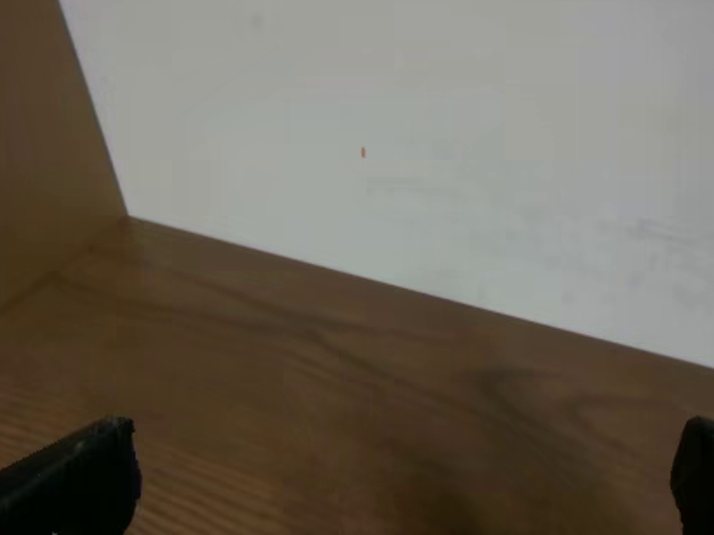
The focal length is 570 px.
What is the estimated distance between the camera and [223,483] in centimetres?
48.1

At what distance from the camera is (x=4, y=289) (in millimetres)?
647

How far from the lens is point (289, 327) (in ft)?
2.03

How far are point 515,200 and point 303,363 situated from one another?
0.27 m

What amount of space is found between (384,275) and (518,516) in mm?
304

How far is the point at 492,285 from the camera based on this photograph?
1.994 ft

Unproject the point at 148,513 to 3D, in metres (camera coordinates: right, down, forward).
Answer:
(-0.164, 0.195, 0.464)

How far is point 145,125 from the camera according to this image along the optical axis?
2.200 ft

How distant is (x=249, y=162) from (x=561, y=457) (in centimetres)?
44.2

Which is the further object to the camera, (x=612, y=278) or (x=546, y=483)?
(x=612, y=278)

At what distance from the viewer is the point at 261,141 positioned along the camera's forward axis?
615 millimetres

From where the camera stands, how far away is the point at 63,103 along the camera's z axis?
0.64m

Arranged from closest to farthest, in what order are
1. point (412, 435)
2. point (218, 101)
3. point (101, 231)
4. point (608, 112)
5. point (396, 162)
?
point (608, 112), point (412, 435), point (396, 162), point (218, 101), point (101, 231)

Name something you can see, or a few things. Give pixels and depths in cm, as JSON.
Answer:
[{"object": "white wall", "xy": [535, 129], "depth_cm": 48.1}]

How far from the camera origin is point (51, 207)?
671mm

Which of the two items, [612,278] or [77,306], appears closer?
[612,278]

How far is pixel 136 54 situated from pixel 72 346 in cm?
31.4

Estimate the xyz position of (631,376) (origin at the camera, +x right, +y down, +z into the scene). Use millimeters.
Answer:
(276, 110, 550)
